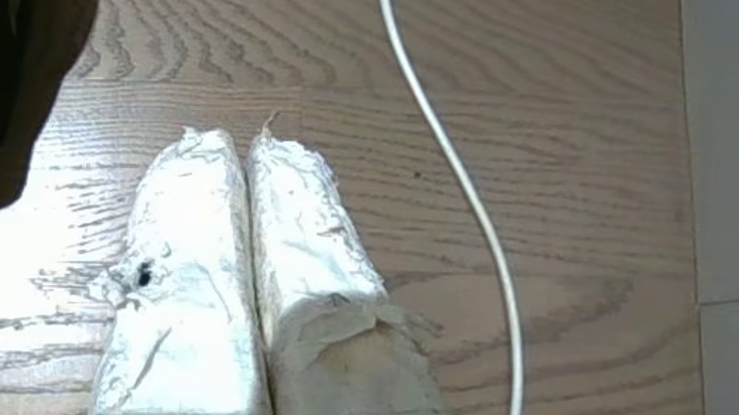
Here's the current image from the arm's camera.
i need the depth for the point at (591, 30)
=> about 0.714 metres
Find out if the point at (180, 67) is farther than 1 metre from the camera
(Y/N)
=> N
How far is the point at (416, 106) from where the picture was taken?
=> about 0.674 metres
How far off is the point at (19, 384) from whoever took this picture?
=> about 0.581 metres
